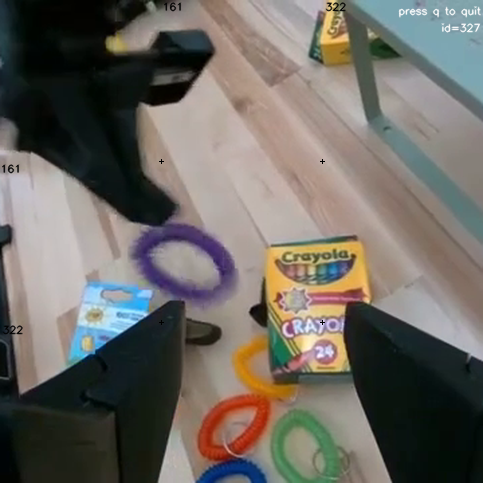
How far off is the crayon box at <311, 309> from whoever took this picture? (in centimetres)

30.4

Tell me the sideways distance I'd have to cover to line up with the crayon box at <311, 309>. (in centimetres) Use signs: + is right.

5.0

